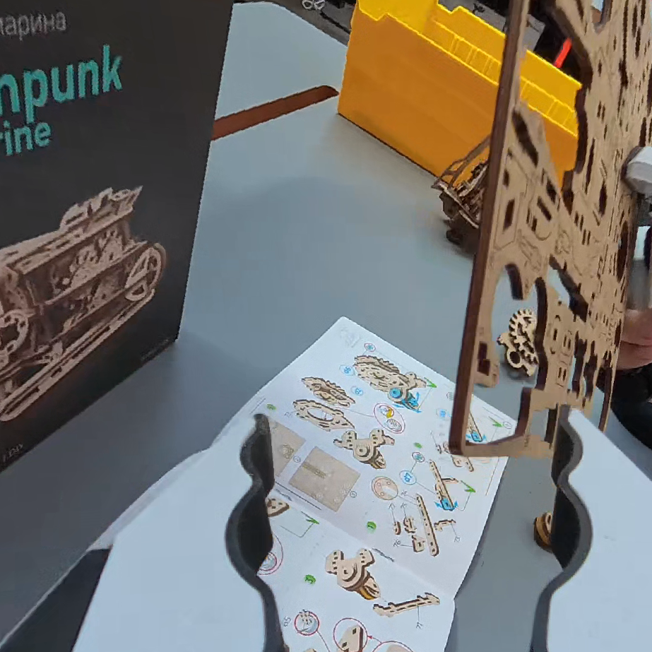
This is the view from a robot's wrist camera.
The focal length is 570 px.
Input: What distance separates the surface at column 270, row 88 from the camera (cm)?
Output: About 65.1 cm.
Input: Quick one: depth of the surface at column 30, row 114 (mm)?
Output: It's about 183 mm away.
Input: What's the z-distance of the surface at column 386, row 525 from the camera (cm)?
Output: 26.9 cm.
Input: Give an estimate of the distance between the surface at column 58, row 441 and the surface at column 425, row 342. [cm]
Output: That's roughly 23.9 cm.
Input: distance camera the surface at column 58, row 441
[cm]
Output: Estimated at 26.5 cm.
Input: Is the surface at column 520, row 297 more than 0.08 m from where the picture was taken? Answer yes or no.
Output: Yes
